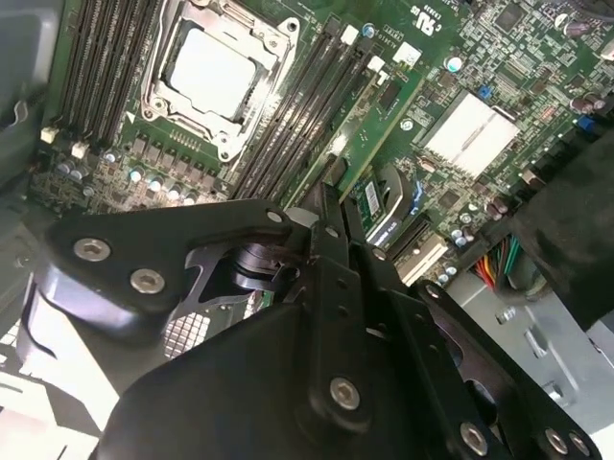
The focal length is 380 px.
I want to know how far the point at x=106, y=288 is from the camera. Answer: 68 millimeters
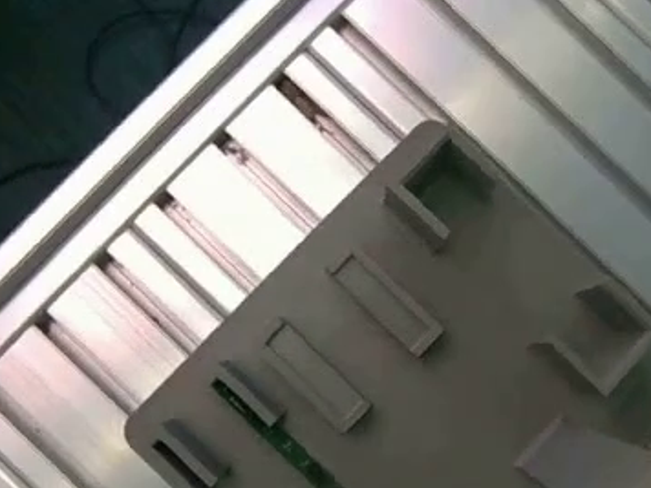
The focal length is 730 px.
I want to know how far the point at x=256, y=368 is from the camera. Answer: 329 millimeters
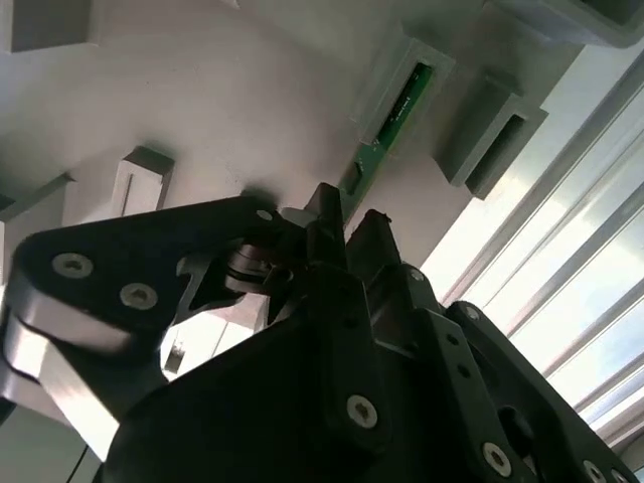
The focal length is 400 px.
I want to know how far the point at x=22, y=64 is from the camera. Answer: 148 millimeters
